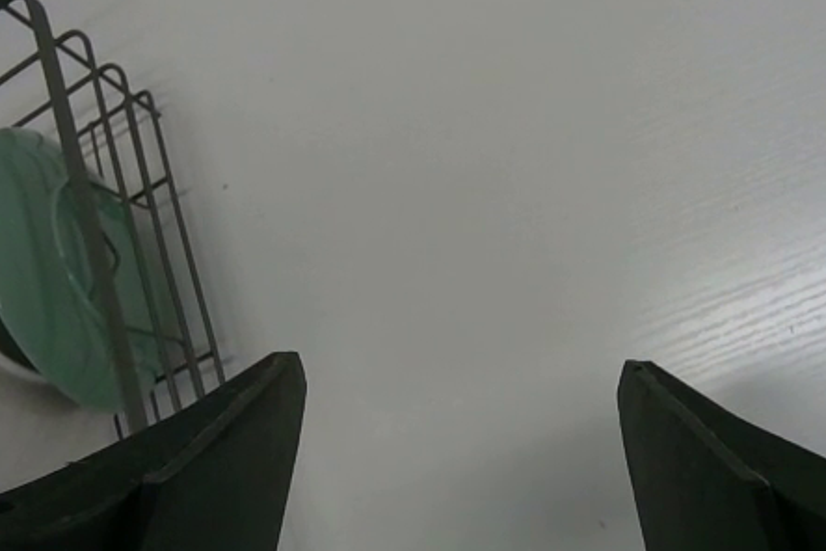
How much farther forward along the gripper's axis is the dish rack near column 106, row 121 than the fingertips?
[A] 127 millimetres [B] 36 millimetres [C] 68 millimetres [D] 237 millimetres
D
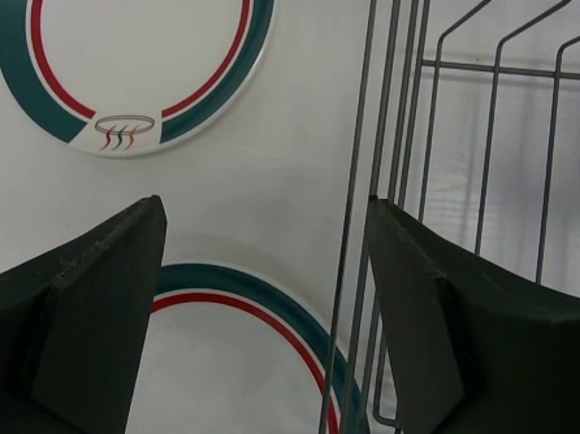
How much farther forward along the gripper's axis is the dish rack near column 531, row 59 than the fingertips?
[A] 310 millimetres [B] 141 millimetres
B
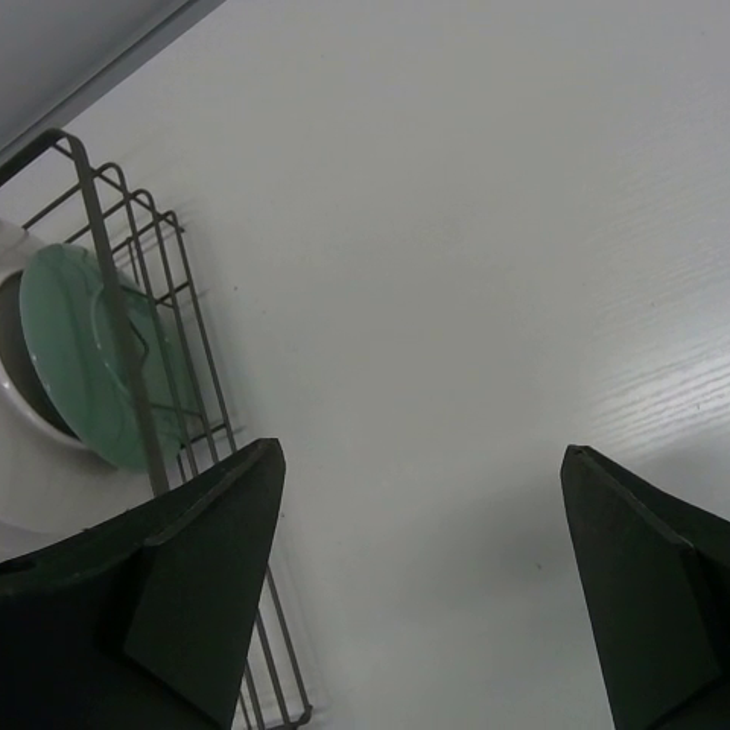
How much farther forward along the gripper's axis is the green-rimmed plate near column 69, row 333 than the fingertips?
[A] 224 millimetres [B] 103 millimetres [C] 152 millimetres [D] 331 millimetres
C
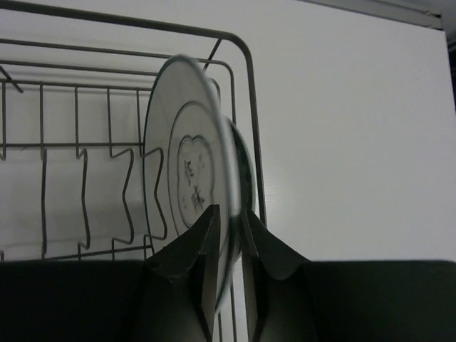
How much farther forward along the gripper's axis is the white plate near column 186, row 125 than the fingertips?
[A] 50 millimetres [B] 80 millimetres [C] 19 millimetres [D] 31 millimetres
B
